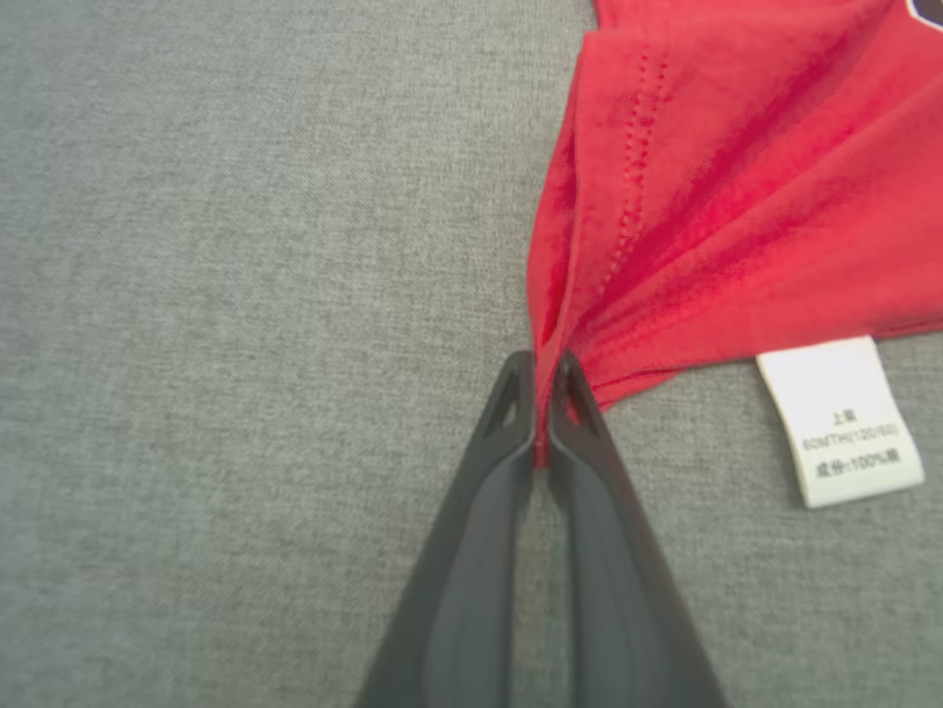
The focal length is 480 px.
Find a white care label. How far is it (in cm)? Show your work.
Position in the image: (840, 423)
Edge pixels: (816, 345), (867, 496)
Size in pixels = √((867 − 816)² + (496 − 345)²) = 159 px
True size ≈ 3.2 cm
Distance = focal length × true size ÷ size in pixels = 480 × 3.2 ÷ 159 = 9.7 cm
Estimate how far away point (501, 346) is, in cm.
10.5
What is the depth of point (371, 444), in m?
0.097
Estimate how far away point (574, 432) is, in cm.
8.1
